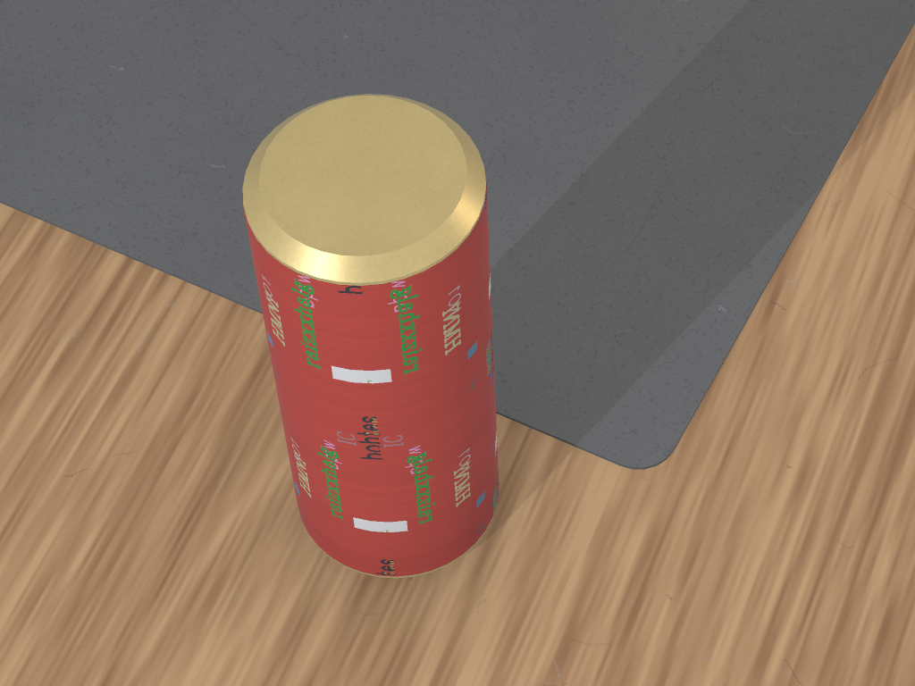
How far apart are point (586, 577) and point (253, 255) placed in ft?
0.459

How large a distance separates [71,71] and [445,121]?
8.91 inches

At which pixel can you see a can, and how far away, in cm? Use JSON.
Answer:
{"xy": [380, 328], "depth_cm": 48.4}

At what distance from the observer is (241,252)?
2.101ft

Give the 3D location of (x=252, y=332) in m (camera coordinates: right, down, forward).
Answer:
(-0.057, -0.003, 0.625)

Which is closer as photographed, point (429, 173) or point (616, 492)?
point (429, 173)

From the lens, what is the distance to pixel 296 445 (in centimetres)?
54.3

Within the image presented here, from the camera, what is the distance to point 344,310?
1.572ft

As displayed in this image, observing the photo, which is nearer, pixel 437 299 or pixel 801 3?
pixel 437 299

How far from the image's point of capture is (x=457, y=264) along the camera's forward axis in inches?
18.91

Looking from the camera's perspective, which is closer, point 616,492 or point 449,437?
point 449,437

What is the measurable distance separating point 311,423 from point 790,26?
23.9 cm

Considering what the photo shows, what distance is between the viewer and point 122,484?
1.961ft

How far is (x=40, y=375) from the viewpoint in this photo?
0.619m

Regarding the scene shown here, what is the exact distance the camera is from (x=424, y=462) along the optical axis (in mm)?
532

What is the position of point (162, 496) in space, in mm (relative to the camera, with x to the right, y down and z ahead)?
(-79, 41, 595)

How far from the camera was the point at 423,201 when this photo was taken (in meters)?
0.478

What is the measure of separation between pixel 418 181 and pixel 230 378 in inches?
6.01
